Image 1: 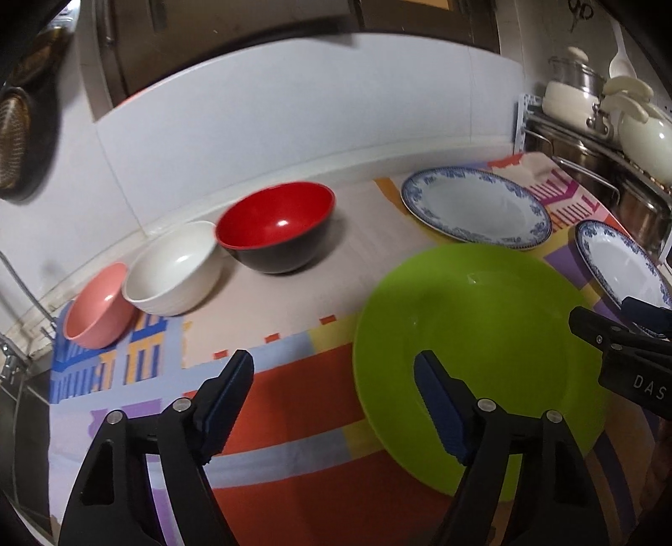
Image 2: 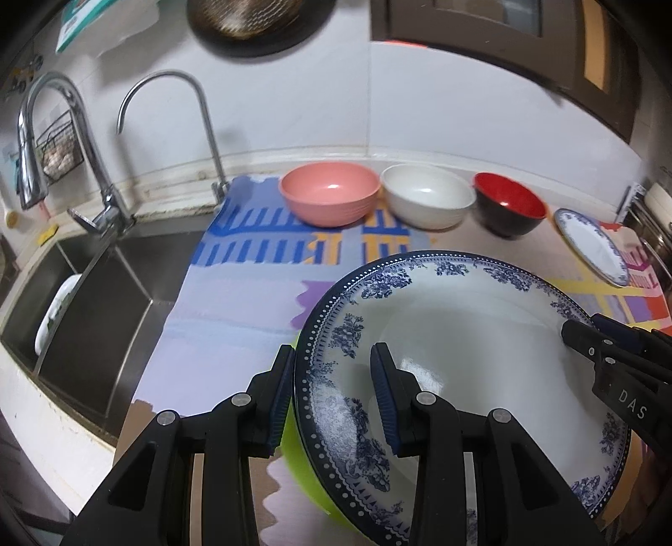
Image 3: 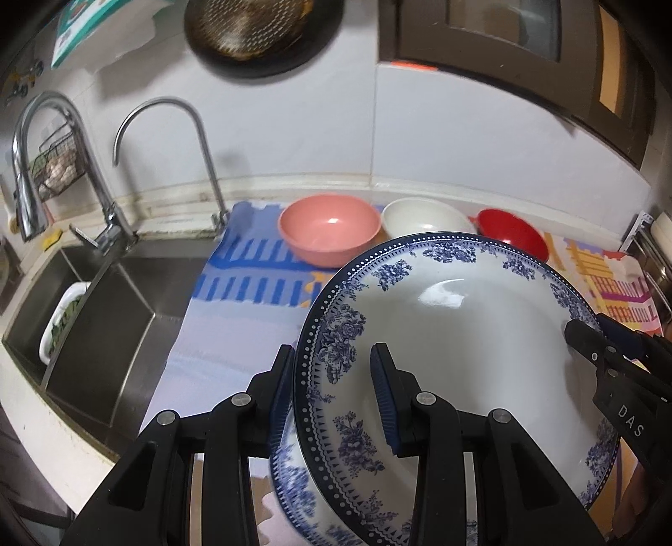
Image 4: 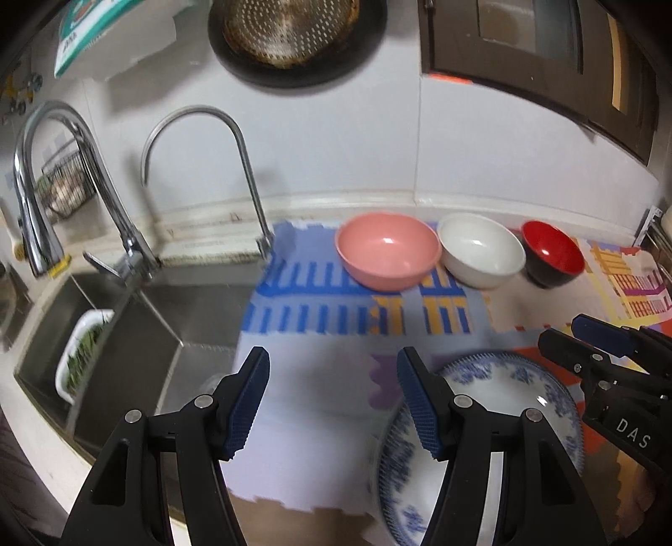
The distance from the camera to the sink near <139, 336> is 38.6 centimeters.
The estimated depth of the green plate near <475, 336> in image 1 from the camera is 17.5 centimeters.
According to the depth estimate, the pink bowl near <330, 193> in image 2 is 34.9 centimeters from the camera.
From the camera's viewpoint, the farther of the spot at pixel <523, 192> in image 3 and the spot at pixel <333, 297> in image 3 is the spot at pixel <523, 192> in image 3.
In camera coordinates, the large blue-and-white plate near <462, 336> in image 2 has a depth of 14.8 centimeters.
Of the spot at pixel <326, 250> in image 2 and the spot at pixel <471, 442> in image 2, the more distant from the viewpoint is the spot at pixel <326, 250> in image 2.
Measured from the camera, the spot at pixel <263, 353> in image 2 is 21.0 centimeters away.
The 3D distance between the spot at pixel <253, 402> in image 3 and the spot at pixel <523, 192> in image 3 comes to 51.1 centimeters.
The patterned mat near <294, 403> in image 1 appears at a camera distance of 16.6 centimeters.
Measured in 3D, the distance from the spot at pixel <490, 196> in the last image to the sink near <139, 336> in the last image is 68.6 centimeters.
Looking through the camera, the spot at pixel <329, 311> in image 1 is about 22.0 centimeters away.
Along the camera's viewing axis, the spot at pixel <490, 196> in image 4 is 36.1 centimeters out.
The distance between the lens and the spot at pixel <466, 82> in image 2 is 26.6 centimeters.
